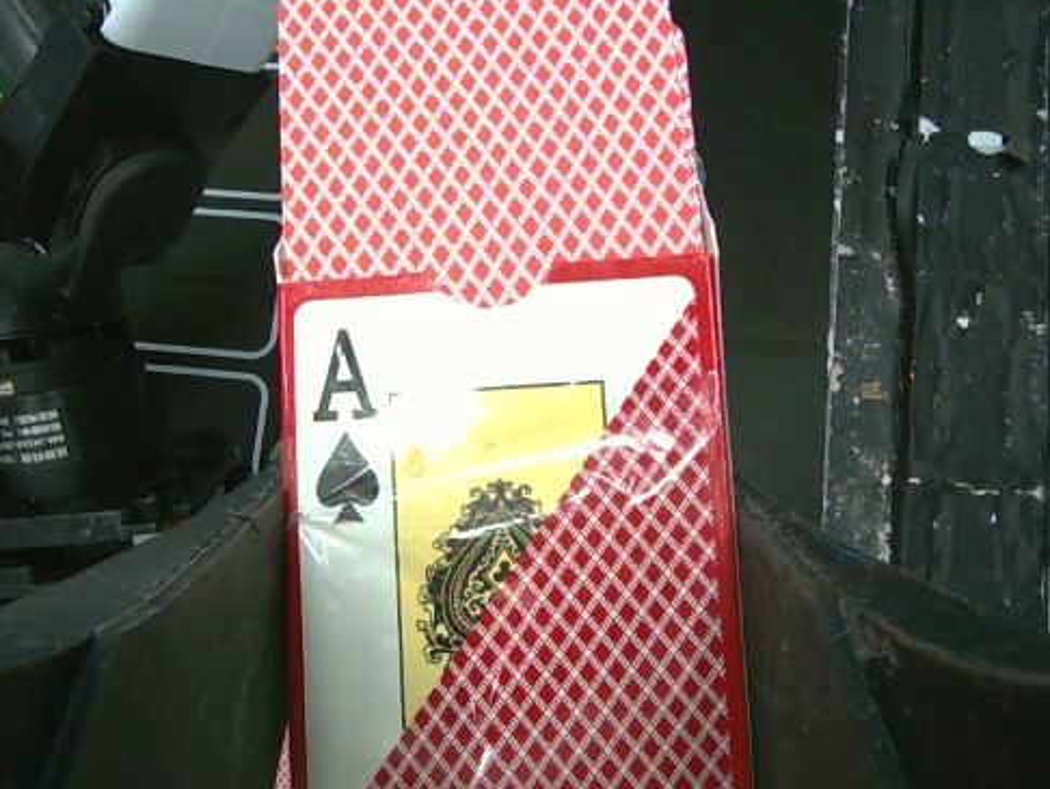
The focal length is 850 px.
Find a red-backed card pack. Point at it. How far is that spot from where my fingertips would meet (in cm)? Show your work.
Where the fingertips would meet: pixel (509, 484), depth: about 14.9 cm
Red-backed card pack: pixel (519, 697), depth: about 11.3 cm
Ahead = object depth - fingertip depth = 11.3 - 14.9 = -3.6 cm
Right of the fingertips: about 0.2 cm
Down from the fingertips: about 2.4 cm
Distance = sqrt(ahead^2 + right^2 + down^2) = sqrt((-3.6)^2 + 0.2^2 + 2.4^2) = 4.3 cm
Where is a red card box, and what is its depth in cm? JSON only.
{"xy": [489, 135], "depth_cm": 13.0}
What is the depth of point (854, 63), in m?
0.415
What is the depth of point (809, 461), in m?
0.370
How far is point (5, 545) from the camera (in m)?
0.264
